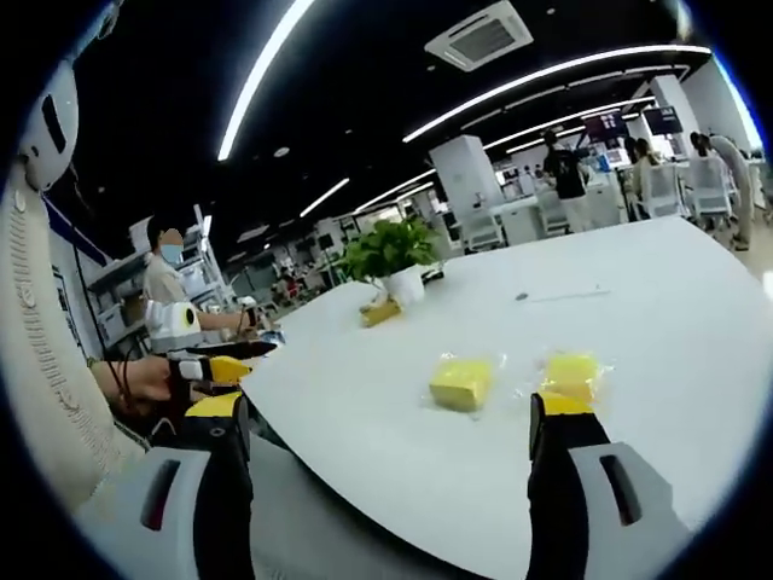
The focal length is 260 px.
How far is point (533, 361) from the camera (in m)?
0.368
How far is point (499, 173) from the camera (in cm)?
567.7
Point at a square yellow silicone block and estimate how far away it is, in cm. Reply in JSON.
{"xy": [460, 386], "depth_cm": 34.3}
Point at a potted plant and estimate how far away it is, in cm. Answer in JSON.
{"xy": [388, 254], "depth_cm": 83.0}
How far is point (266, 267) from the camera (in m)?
5.812
